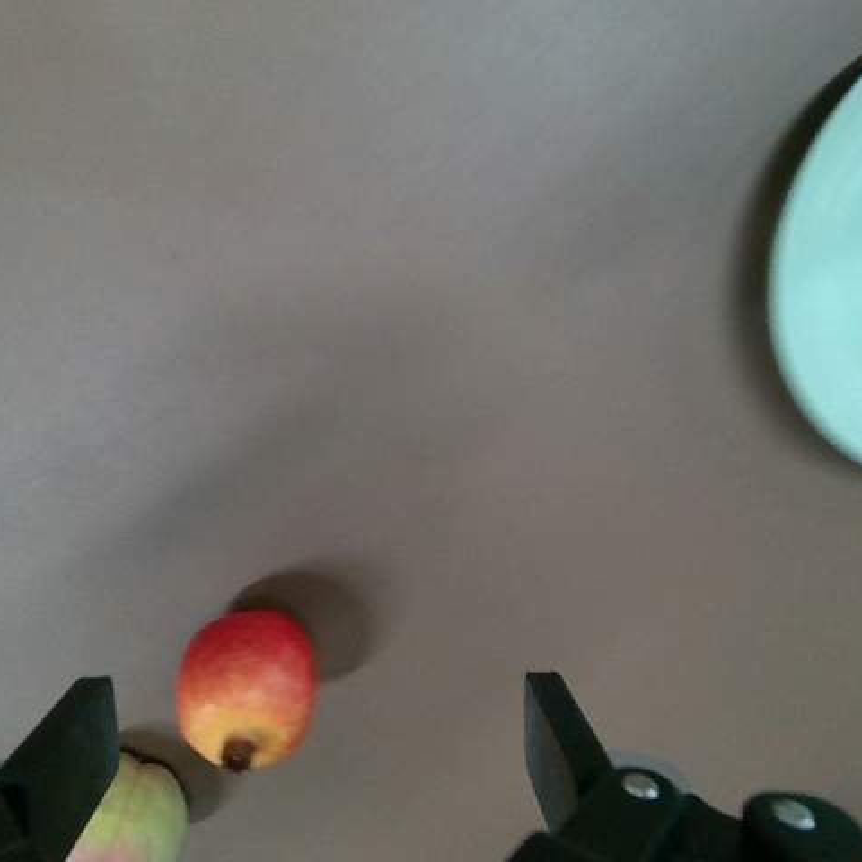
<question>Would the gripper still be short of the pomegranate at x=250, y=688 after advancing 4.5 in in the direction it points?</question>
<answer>yes</answer>
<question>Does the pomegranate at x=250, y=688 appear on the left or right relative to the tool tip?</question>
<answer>Left, as far as I can tell.</answer>
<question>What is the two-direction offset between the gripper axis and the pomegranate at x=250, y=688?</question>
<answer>It's 1.9 in to the left and 3.7 in down.</answer>
